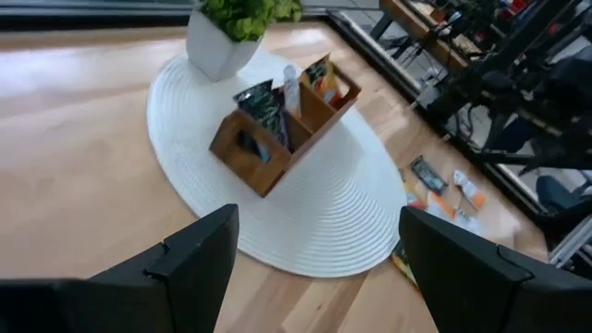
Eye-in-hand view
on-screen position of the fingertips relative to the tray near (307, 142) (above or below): Below.
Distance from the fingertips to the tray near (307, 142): 0.228 meters.
